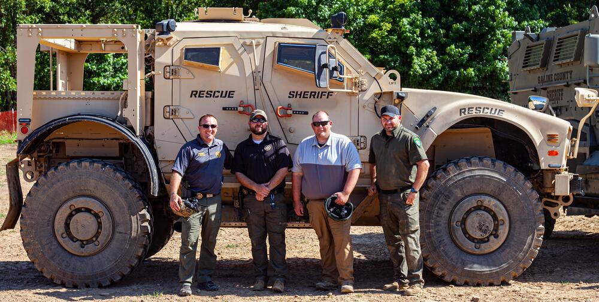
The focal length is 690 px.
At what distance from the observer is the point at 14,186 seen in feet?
24.9

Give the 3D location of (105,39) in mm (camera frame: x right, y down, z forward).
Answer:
(-2215, -1273, 7828)

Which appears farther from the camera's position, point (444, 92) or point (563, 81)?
point (563, 81)

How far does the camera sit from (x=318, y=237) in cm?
722

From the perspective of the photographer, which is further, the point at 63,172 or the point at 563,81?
the point at 563,81

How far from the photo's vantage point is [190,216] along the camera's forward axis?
702 centimetres

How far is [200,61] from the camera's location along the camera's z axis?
734 centimetres

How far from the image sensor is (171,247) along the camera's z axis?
991cm

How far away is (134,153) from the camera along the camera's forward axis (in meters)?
7.78

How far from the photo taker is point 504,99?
19094mm

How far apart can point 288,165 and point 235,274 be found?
1.77m

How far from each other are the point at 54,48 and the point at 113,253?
2679 mm

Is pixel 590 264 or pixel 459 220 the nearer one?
pixel 459 220

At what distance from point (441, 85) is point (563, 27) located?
873 centimetres

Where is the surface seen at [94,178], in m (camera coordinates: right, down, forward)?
(-2.16, 0.29, 7.22)

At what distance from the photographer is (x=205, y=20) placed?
7859mm

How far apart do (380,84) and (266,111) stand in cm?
126

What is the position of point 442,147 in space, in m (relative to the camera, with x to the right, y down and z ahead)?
(1.65, -0.04, 7.92)

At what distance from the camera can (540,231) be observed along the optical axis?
7277 millimetres

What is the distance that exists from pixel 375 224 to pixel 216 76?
2.51m

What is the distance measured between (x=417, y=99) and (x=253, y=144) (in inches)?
73.6
